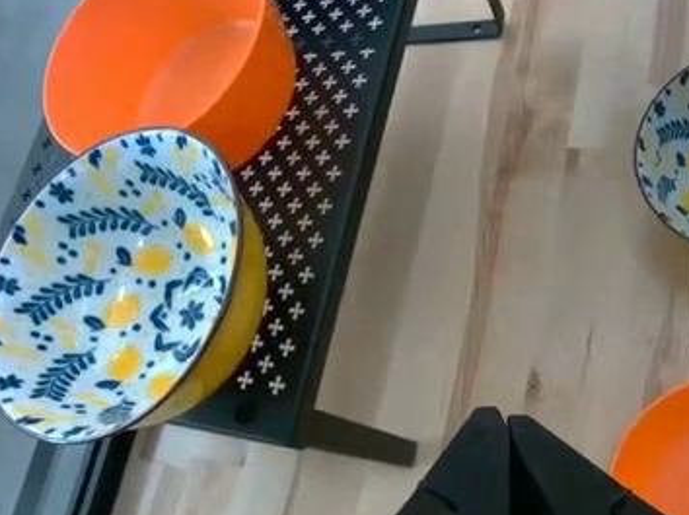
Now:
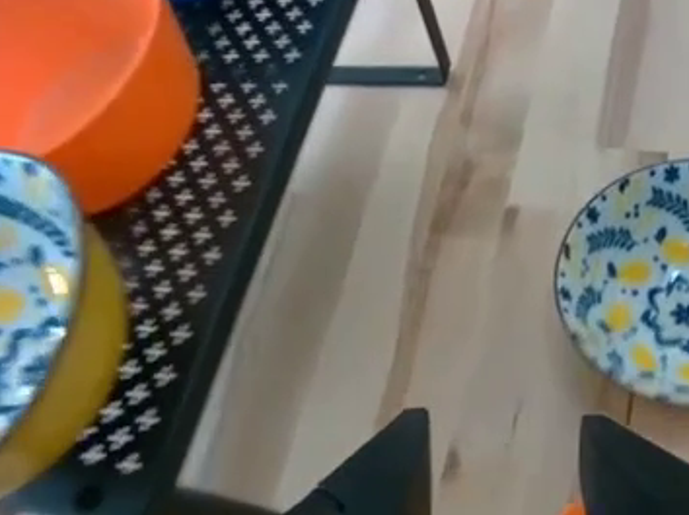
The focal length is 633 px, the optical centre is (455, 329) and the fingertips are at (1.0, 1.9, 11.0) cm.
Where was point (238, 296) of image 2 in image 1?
[351, 241]
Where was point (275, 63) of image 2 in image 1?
[360, 31]
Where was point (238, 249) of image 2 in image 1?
[346, 200]
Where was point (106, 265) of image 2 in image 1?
[252, 223]
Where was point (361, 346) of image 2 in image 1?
[441, 288]
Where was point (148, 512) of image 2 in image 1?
[296, 426]
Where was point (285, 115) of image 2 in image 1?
[374, 78]
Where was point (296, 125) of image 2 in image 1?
[385, 86]
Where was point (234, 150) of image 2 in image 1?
[332, 113]
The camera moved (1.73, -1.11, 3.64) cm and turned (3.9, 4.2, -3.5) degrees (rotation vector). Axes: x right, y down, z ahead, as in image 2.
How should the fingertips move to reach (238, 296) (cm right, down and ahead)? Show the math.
Same point in image 1: (351, 241)
Lens distortion: small
With the camera's turn undone = (351, 241) rotated by (-3.9, -4.2, 3.5) degrees = (308, 276)
Parallax in x = 308 − 238 = 70 px
Pixels from centre = 308 − 455 = -147 px
Depth = (focal length × move right − pixels from centre × move ahead) / parallax = (633 × 1.73 − (-147) × 3.64) / 70 = (1095.09 − (-535.08)) / 70 = 1630.17 / 70 = 23.3 cm
Right of the camera = (x − centre x) × depth / focal length = (238 − 455) × 23.3 / 633 = -8.0 cm
Down from the camera = (y − centre y) × depth / focal length = (296 − 329) × 23.3 / 633 = -1.2 cm
From the fingertips = (right, down, depth) − fingertips = (-8.0, -1.2, 23.3) − (1.0, 1.9, 11.0) = (-9.0, -3.1, 12.3) cm
Between the fingers? no
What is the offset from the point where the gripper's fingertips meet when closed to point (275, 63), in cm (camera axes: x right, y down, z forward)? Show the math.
Same point in image 1: (360, 31)
Lens distortion: small
With the camera's turn undone = (360, 31) rotated by (-3.9, -4.2, 3.5) degrees = (332, 72)
Parallax in x = 332 − 275 = 57 px
Pixels from centre = 332 − 455 = -123 px
Depth = (focal length × move right − pixels from centre × move ahead) / parallax = (633 × 1.73 − (-123) × 3.64) / 57 = (1095.09 − (-447.72)) / 57 = 1542.81 / 57 = 27.1 cm
Right of the camera ≈ -7.8 cm
Down from the camera ≈ -11.6 cm
From the fingertips = (right, down, depth) − fingertips = (-7.8, -11.6, 27.1) − (1.0, 1.9, 11.0) = (-8.8, -13.5, 16.1) cm
Between the fingers? no
